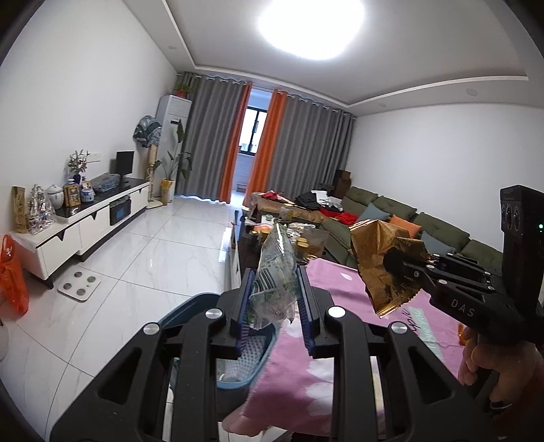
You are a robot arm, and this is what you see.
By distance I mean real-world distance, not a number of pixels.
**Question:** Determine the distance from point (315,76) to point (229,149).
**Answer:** The actual distance between point (315,76) and point (229,149) is close to 81.8 in.

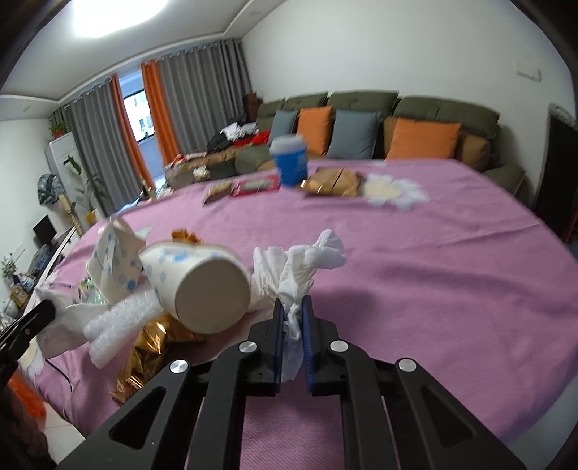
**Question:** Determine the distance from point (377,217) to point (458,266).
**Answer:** The actual distance between point (377,217) and point (458,266) is close to 4.4 in.

